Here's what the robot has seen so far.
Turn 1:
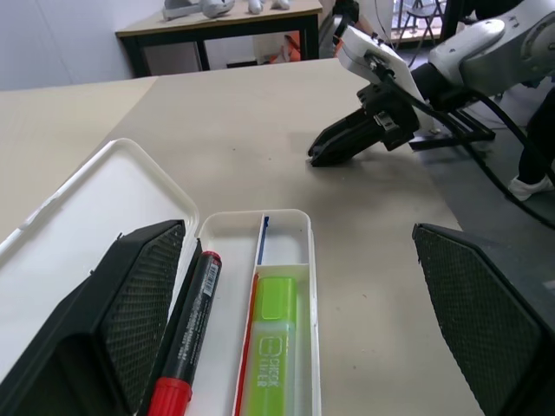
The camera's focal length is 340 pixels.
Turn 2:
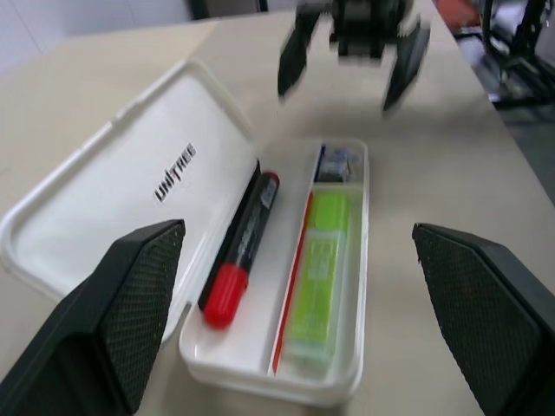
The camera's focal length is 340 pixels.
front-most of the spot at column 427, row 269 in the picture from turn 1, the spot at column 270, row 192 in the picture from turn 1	the spot at column 427, row 269 in the picture from turn 1
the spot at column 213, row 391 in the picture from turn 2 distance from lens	170 mm
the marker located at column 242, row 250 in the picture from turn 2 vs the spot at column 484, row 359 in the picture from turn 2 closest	the spot at column 484, row 359 in the picture from turn 2
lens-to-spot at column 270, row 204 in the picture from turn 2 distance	253 mm
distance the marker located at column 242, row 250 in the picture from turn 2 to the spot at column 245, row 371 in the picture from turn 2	73 mm
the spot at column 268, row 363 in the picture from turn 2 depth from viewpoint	173 mm
